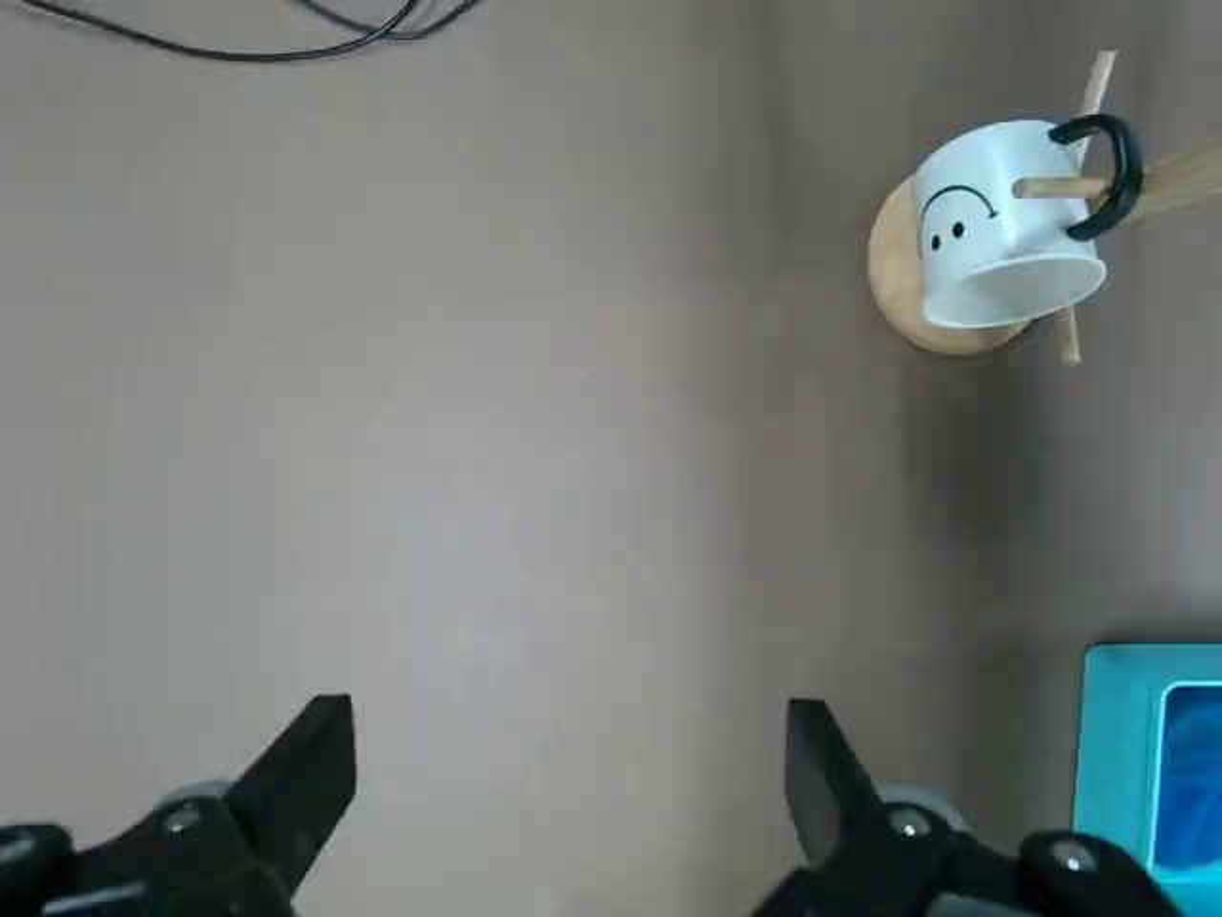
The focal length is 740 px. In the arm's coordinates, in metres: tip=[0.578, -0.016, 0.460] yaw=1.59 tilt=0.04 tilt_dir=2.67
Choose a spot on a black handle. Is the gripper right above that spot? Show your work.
Black handle: pixel (1127, 151)
Going straight down, the gripper lands at: (602, 481)
Error right in the image ≈ 0.262 m
Error up in the image ≈ 0.186 m
Image right, in the arm's axes = (cos(yaw), sin(yaw)) = (cos(1.59), sin(1.59)) = (-0.019, 1.000)
Image up, in the arm's axes = (-sin(yaw), cos(yaw)) = (-1.000, -0.019)
Move = error right * image right + error up * image up = 0.262 * (-0.019, 1.000) + 0.186 * (-1.000, -0.019) = (-0.191, 0.258) m
Goal = tip + move = (0.578, -0.016) + (-0.191, 0.258) = (0.387, 0.242) m
Length of the move = sqrt((-0.191)^2 + 0.258^2) = 0.321 m
Lined up (within 0.02 m)? 0.321 >= 0.02, so no
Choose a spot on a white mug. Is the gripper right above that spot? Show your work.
White mug: pixel (1007, 258)
Going straight down, the gripper lands at: (602, 481)
Error right in the image ≈ 0.214 m
Error up in the image ≈ 0.139 m
Image right, in the arm's axes = (cos(yaw), sin(yaw)) = (cos(1.59), sin(1.59)) = (-0.019, 1.000)
Image up, in the arm's axes = (-sin(yaw), cos(yaw)) = (-1.000, -0.019)
Move = error right * image right + error up * image up = 0.214 * (-0.019, 1.000) + 0.139 * (-1.000, -0.019) = (-0.143, 0.211) m
Goal = tip + move = (0.578, -0.016) + (-0.143, 0.211) = (0.435, 0.195) m
Length of the move = sqrt((-0.143)^2 + 0.211^2) = 0.255 m
Lined up (within 0.02 m)? 0.255 >= 0.02, so no
